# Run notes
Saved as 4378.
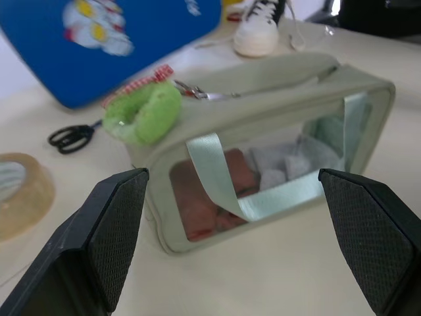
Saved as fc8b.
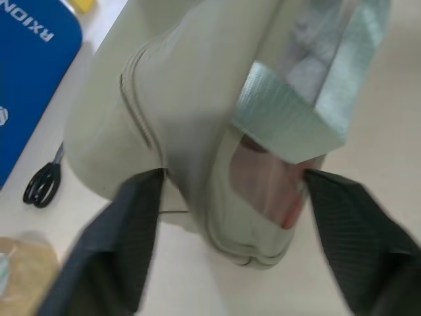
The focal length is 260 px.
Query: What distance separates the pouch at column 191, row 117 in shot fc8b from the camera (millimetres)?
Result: About 83mm.
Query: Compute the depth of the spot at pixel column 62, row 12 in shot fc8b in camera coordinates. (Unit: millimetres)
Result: About 436mm.
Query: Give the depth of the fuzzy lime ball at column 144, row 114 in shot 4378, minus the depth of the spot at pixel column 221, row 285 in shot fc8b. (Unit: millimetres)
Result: -28mm.
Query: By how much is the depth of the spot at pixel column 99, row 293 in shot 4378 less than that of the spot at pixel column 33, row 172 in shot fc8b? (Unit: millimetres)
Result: 324mm.
